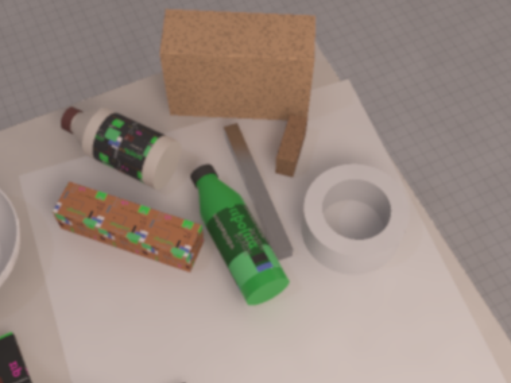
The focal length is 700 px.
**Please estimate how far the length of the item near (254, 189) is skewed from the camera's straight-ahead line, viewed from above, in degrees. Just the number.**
21

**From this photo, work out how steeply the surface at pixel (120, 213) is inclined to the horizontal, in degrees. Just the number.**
0

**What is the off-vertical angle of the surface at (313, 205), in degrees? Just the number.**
90

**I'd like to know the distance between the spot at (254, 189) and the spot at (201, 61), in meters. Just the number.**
0.155

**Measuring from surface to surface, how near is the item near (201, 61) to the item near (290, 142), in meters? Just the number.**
0.015

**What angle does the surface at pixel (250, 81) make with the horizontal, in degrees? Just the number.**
90

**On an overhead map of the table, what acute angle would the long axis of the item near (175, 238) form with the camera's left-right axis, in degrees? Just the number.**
20

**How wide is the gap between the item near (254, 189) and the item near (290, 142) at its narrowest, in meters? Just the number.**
0.021

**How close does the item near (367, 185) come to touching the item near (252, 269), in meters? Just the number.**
0.043

